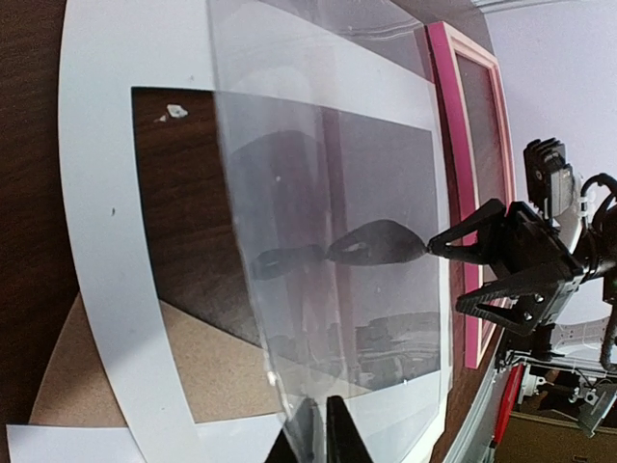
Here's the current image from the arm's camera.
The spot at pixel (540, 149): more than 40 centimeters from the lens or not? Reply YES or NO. NO
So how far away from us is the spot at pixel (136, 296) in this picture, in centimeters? It's about 9.7 centimeters away.
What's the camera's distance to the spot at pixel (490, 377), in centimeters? It's 58.8 centimeters away.
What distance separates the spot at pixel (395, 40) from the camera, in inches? 8.8 inches or so.
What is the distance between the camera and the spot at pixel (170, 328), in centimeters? Looks like 10.6 centimeters.
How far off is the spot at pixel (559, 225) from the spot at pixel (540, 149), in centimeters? ~7.2 centimeters
